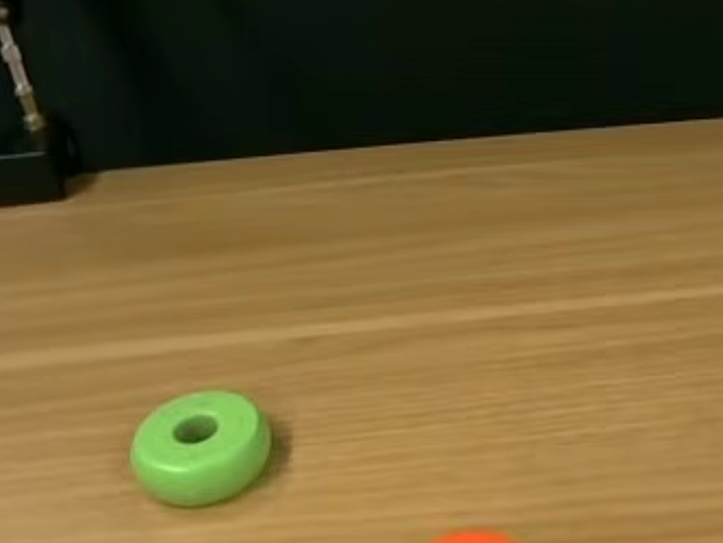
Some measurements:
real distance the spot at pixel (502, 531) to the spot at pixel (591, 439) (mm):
60
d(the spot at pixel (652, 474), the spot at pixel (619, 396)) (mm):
48
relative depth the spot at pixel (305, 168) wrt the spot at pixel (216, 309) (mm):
152
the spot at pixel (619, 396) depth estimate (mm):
348
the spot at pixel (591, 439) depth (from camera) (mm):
327
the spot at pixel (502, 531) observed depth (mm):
293
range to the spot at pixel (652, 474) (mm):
307
